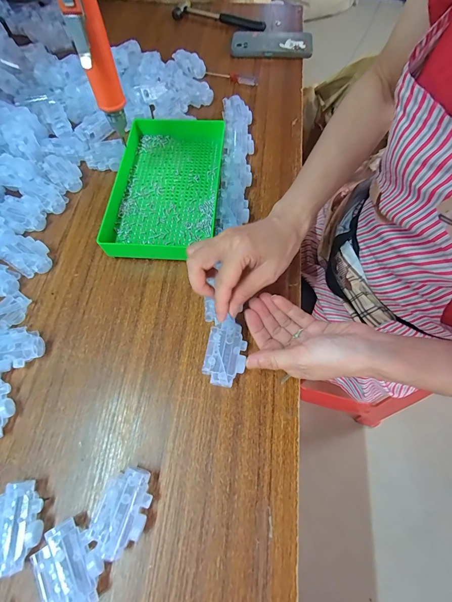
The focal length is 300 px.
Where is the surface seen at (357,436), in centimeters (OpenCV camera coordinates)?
(39.2, 40.6, 90.8)

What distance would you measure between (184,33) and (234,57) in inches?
6.10

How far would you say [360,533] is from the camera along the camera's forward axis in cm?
81.4

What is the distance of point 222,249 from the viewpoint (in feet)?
0.964

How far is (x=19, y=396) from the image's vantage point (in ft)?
1.114

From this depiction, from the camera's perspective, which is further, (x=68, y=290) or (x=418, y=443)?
(x=418, y=443)

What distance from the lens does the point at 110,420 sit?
32.6cm

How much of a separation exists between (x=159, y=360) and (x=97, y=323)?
0.302 ft

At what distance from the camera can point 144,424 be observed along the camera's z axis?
324mm

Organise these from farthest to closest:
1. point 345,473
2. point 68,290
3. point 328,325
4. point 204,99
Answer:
point 345,473, point 204,99, point 68,290, point 328,325

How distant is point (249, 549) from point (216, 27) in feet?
2.980

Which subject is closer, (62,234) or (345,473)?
(62,234)

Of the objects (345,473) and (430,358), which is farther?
(345,473)

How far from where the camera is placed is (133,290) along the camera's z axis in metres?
0.391

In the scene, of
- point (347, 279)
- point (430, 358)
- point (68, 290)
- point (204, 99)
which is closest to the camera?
point (430, 358)

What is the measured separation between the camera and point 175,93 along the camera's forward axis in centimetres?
53.3

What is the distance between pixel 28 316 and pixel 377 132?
474 millimetres

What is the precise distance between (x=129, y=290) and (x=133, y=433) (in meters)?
0.172

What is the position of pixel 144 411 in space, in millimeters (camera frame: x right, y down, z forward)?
(-88, 120, 330)

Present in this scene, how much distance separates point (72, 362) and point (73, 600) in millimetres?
208

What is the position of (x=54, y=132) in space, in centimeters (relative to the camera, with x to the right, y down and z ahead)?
(-27.2, -26.8, 48.2)

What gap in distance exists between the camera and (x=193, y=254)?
0.299 metres

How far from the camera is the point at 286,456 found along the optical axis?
30.8 centimetres
